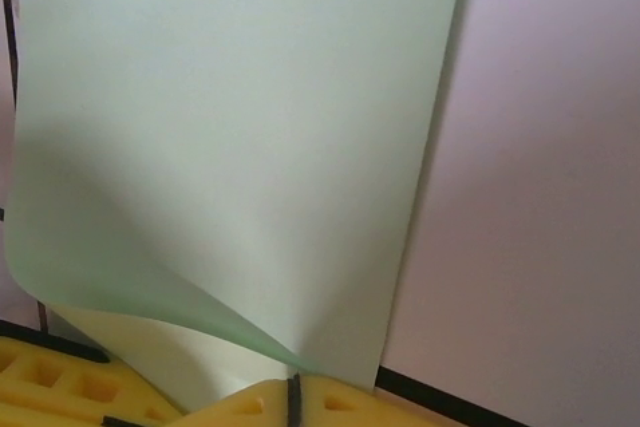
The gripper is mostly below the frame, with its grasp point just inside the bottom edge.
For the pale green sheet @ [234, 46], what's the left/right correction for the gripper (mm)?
Left: 10 millimeters.

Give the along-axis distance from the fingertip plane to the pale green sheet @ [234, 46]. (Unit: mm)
22 millimeters.

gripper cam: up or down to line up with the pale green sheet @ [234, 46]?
Up.

